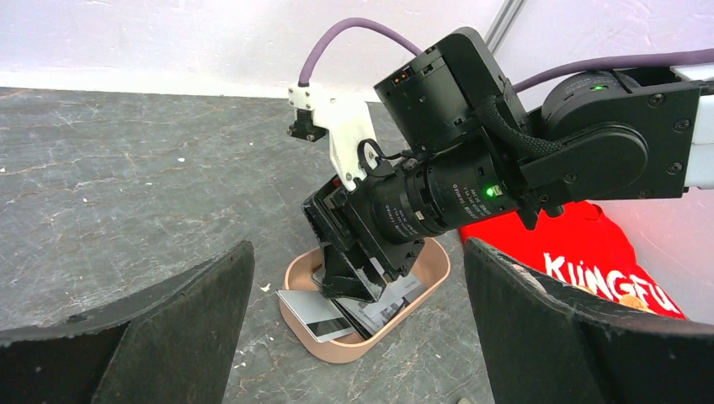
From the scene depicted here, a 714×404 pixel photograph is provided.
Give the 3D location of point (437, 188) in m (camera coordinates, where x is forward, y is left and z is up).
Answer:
(0.240, -0.049, 0.010)

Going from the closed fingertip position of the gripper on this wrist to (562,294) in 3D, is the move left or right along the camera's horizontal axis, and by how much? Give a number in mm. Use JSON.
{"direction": "right", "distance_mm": 50}

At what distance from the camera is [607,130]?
17.6cm

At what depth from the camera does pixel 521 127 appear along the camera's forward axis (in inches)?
8.38

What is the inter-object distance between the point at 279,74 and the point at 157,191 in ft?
1.060

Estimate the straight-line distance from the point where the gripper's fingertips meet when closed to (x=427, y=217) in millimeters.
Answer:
114

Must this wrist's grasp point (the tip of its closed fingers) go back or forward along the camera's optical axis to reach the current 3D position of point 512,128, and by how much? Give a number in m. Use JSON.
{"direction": "forward", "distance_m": 0.057}

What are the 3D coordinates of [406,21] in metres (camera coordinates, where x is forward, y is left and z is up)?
(0.678, -0.081, 0.340)

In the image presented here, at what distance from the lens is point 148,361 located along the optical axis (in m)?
0.075

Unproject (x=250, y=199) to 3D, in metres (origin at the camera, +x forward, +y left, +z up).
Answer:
(0.430, 0.133, 0.004)

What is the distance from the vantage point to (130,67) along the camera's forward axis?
502 millimetres

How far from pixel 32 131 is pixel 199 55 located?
0.769 feet

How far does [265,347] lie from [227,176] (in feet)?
0.727

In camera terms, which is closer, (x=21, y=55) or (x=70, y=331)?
(x=70, y=331)

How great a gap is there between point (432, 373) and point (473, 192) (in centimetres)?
20.7

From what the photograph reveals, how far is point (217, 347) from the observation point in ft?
0.362

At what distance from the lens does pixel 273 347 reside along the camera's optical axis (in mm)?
314

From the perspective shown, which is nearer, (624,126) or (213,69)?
(624,126)

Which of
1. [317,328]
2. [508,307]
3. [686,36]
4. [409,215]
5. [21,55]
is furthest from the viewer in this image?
[686,36]

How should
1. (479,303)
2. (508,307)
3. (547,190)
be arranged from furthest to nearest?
(547,190)
(479,303)
(508,307)

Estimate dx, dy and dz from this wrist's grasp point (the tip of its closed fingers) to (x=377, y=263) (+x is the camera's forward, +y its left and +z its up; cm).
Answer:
(15.1, -1.4, -3.1)

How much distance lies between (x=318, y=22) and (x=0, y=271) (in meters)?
0.513

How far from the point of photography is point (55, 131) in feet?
1.327

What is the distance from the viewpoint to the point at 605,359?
0.206ft

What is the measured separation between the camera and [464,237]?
1.658 ft

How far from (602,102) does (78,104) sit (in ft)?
1.796

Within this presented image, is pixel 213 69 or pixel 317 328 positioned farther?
pixel 213 69
